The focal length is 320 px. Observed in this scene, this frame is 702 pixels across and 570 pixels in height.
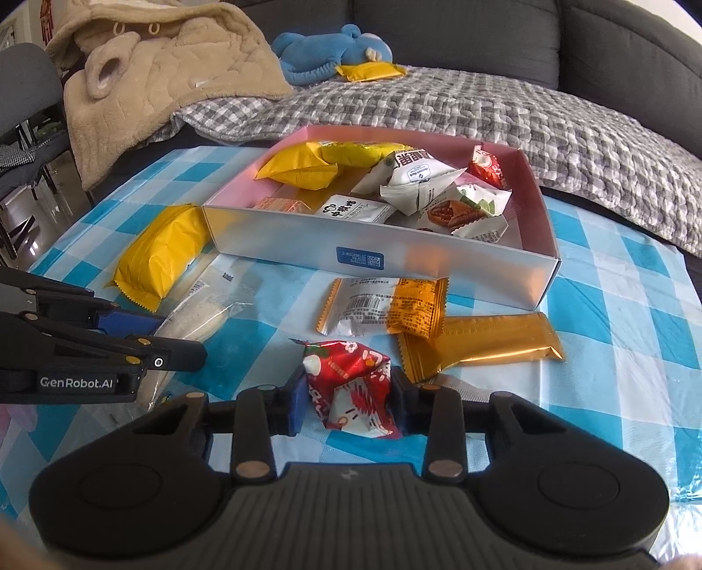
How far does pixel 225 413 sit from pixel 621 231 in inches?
15.69

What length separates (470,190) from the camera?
20.7 centimetres

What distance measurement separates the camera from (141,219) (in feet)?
1.046

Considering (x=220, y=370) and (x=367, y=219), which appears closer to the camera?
(x=220, y=370)

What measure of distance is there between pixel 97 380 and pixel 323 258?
6.37 inches

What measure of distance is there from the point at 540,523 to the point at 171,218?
277mm

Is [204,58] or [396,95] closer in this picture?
[396,95]

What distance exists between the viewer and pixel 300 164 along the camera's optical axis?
0.912 ft

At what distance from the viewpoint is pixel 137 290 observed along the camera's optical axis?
0.209 meters

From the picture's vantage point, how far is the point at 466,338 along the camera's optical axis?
172 mm

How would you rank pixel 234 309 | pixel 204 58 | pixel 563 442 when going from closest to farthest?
pixel 563 442, pixel 234 309, pixel 204 58

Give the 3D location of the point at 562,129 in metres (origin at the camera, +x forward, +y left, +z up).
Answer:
(0.296, -0.263, 0.207)

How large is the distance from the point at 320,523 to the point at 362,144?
28.4 cm

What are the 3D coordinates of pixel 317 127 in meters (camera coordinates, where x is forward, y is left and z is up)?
(0.344, 0.035, 0.199)

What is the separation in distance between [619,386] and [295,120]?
467 mm

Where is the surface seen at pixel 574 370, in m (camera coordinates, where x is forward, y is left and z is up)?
(0.161, -0.138, -0.044)

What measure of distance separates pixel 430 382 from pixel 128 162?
79.3 centimetres

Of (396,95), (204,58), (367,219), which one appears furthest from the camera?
(204,58)

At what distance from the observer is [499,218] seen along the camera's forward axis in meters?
0.177

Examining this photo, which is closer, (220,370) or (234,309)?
(220,370)

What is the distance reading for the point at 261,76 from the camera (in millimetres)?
516

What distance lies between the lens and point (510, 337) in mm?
171

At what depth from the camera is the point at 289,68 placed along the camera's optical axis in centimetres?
59.8
